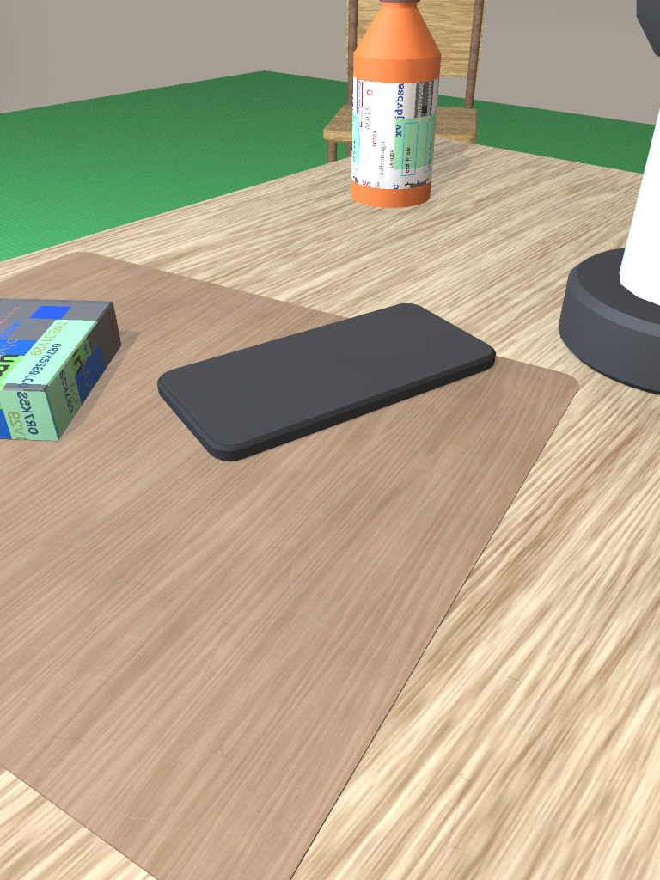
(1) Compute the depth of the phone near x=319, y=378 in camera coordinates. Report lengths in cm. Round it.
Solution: about 34 cm
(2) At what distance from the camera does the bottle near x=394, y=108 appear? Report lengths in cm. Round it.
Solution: about 53 cm
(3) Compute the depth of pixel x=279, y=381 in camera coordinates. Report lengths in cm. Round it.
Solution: about 33 cm
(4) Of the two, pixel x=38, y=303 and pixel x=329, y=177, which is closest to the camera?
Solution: pixel x=38, y=303
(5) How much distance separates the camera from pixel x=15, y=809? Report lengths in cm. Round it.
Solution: about 18 cm
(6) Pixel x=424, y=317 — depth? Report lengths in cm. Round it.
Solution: about 39 cm
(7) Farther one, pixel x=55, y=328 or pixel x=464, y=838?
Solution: pixel x=55, y=328
